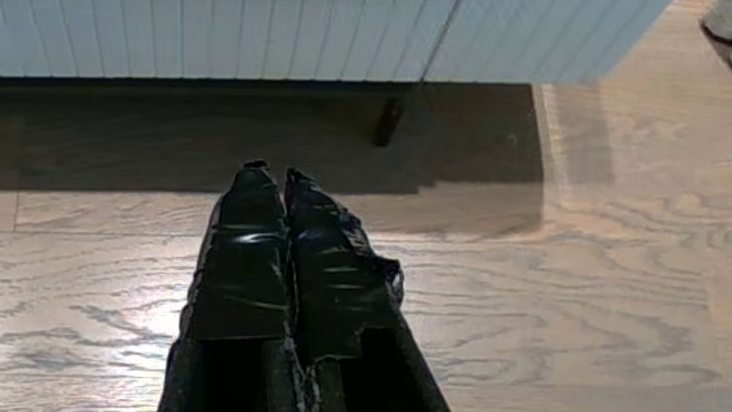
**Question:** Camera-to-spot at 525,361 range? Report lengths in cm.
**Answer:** 75.3 centimetres.

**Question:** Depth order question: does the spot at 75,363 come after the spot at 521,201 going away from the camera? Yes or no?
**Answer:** No.

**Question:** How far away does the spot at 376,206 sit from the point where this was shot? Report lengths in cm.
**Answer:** 78.5 centimetres.

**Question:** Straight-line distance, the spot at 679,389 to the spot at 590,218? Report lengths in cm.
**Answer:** 16.6 centimetres.

